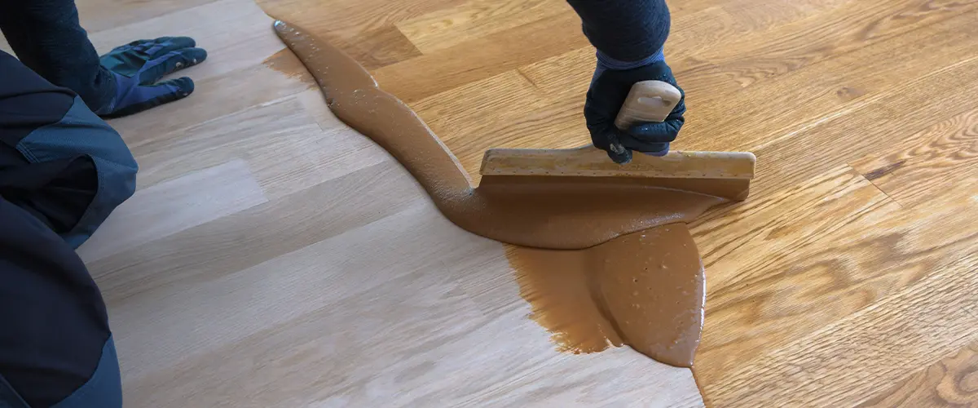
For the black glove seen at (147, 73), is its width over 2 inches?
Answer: yes
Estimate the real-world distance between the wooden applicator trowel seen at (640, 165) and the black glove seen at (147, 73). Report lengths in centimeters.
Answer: 82.4 centimeters or so.
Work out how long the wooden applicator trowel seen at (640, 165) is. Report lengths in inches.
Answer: 13.9 inches end to end.
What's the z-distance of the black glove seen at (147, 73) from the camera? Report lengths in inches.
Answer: About 60.0 inches from the camera.
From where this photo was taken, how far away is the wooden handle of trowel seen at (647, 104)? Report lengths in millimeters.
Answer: Around 1098 millimeters.
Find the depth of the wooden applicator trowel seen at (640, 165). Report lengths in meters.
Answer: 1.232 meters.
